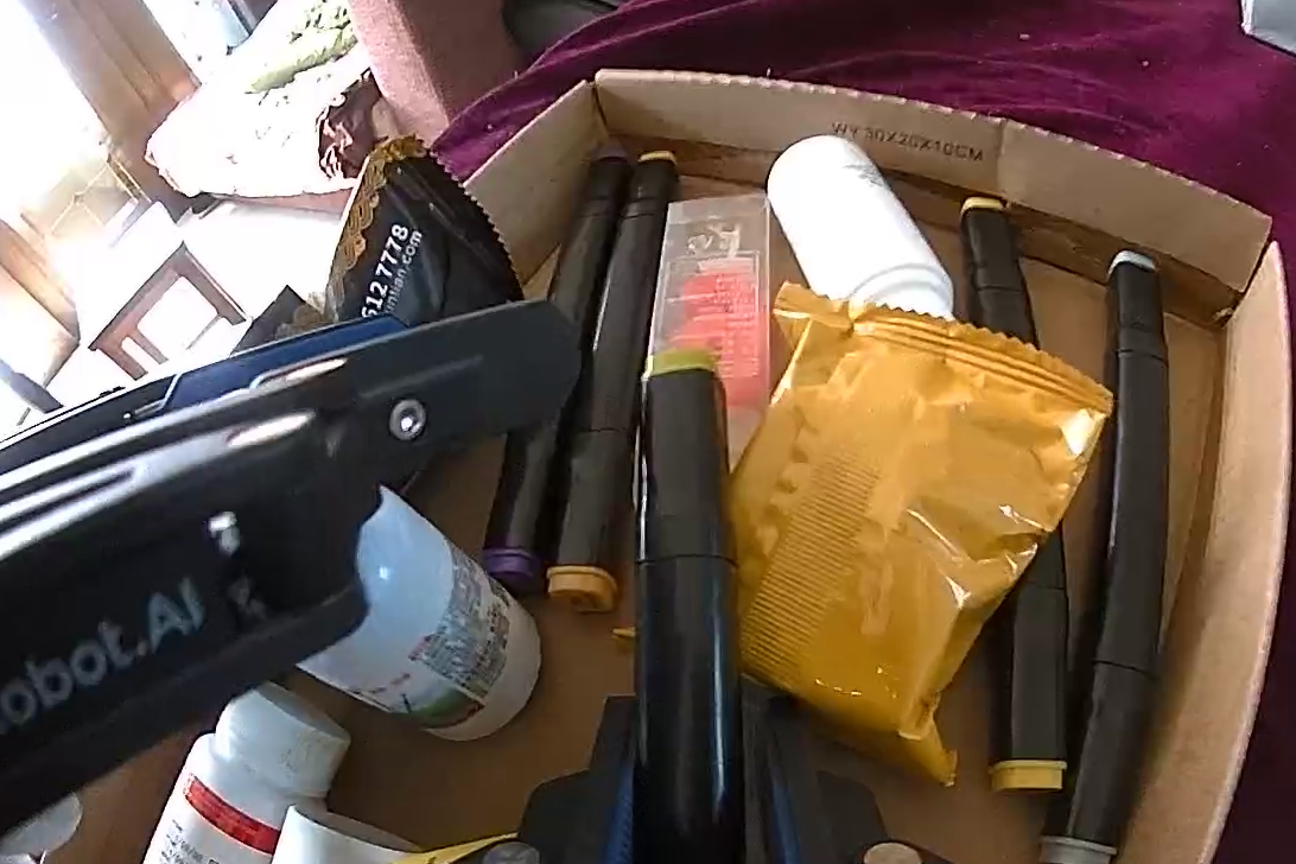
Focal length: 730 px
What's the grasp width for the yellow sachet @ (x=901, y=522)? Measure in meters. It measures about 0.050 meters.
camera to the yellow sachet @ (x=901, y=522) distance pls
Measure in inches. Estimated at 4.3 inches.
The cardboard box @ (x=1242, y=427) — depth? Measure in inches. Approximately 4.8 inches.
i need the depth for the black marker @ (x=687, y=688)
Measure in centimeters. Close to 10.5 centimeters.
